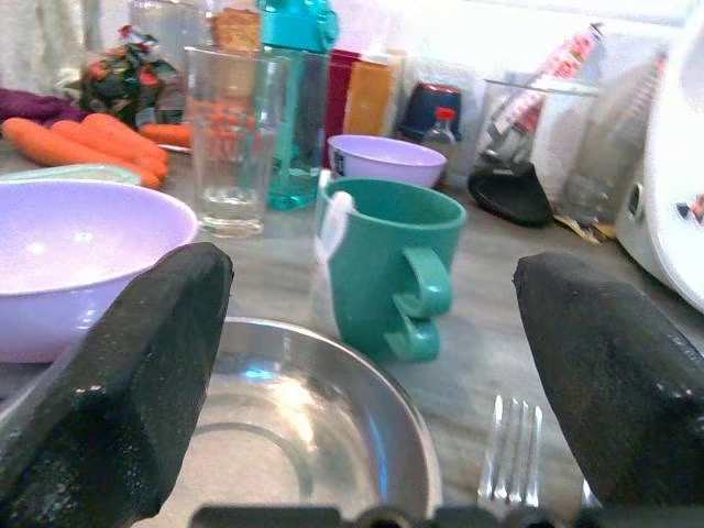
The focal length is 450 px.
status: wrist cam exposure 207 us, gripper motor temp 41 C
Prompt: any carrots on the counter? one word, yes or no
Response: Yes

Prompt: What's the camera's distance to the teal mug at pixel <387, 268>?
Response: Approximately 22.1cm.

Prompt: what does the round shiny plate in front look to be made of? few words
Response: Shiny metal, likely stainless steel

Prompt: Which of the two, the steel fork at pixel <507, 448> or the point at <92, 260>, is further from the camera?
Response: The point at <92, 260> lies farther out.

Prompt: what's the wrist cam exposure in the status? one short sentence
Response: The wrist cam exposure is 207 us.

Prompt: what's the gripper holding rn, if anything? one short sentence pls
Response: The gripper is open and isn't holding anything.

